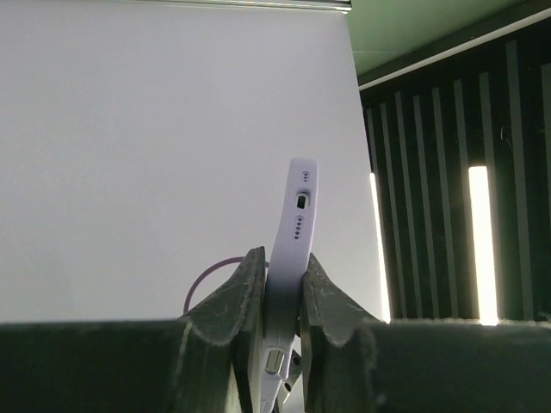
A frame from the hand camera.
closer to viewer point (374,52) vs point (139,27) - point (139,27)
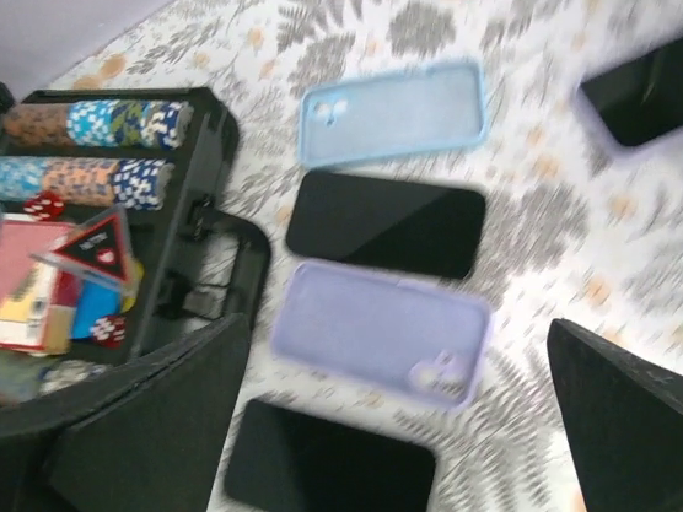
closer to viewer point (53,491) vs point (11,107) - point (53,491)
